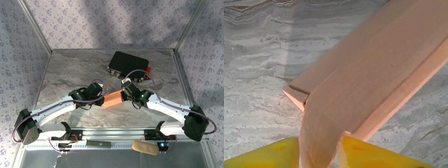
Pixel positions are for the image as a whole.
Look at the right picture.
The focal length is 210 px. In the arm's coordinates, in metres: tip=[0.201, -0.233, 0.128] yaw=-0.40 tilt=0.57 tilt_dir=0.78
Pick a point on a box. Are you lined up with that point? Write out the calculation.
Box: pixel (392, 64)
Where the gripper would land: (290, 115)
Gap right in the picture ≈ 0.044 m
Gap up in the picture ≈ 0.039 m
Picture right, in the arm's axes = (cos(yaw), sin(yaw)) = (cos(-0.40), sin(-0.40)) = (0.921, -0.389)
Picture up, in the arm's axes = (-sin(yaw), cos(yaw)) = (0.389, 0.921)
Move = gap right * picture right + gap up * picture up = 0.044 * (0.921, -0.389) + 0.039 * (0.389, 0.921) = (0.056, 0.019) m
Goal = tip + move = (0.201, -0.233) + (0.056, 0.019) = (0.257, -0.214) m
Length of the move = sqrt(0.056^2 + 0.019^2) = 0.059 m
Lined up (within 0.02 m)? 0.059 >= 0.02, so no
